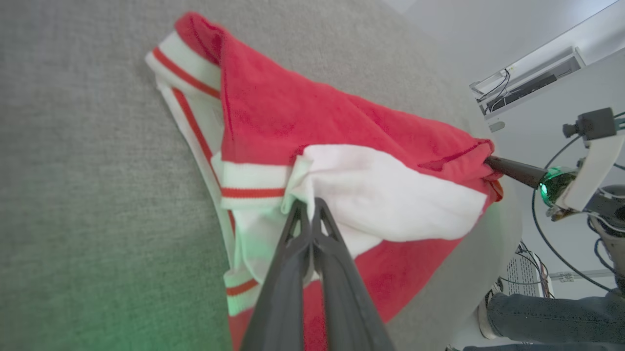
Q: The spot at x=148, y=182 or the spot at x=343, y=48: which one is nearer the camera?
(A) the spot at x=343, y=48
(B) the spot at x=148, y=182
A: (B) the spot at x=148, y=182
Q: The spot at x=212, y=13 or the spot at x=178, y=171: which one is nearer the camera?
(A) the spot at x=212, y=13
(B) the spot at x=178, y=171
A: (B) the spot at x=178, y=171
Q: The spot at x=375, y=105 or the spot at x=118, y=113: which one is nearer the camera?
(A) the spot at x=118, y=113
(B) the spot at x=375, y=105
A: (A) the spot at x=118, y=113
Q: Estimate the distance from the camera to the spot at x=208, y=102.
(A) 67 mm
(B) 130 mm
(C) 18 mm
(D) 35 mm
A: (B) 130 mm
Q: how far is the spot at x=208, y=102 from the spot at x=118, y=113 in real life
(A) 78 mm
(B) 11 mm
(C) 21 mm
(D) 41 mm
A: (D) 41 mm
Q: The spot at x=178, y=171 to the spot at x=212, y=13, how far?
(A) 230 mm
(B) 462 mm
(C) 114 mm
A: (C) 114 mm
